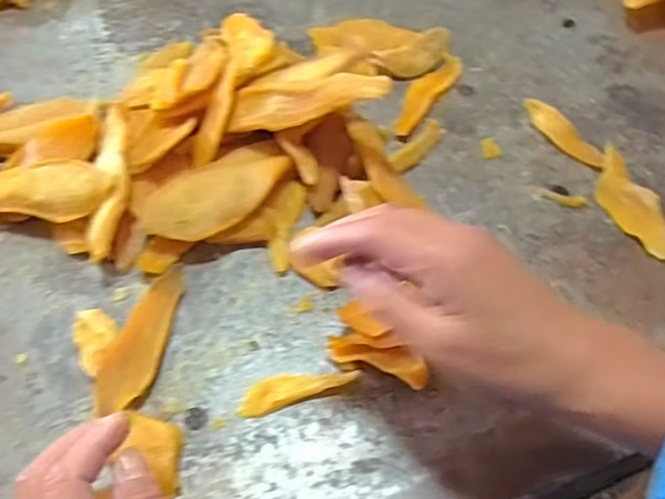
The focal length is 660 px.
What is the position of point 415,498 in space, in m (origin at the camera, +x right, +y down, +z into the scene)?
(0.044, 0.132, 0.349)

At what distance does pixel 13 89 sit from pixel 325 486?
442mm

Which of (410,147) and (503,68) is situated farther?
(503,68)

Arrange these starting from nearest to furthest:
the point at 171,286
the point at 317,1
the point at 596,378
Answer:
the point at 596,378 < the point at 171,286 < the point at 317,1

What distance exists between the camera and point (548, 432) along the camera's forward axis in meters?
0.361

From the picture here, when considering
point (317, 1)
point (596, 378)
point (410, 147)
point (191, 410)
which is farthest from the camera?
point (317, 1)

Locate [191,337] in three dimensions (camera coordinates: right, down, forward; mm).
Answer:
(-90, 56, 418)

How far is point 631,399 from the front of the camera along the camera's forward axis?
267 millimetres

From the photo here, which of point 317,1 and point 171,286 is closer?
point 171,286

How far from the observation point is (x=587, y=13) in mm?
619

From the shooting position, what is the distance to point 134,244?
1.495 feet

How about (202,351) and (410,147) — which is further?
(410,147)

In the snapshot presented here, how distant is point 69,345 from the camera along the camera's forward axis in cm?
41.7

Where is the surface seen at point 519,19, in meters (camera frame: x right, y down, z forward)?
(0.174, -0.215, 0.614)

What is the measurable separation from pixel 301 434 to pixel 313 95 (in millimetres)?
223

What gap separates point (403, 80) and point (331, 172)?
0.448 ft

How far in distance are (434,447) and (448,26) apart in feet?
1.320

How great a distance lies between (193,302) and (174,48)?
269mm

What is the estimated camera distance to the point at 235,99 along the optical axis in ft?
1.574

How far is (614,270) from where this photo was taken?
43.8 centimetres

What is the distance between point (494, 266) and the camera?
0.920 feet

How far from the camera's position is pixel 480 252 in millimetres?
280

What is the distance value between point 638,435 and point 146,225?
0.314 m
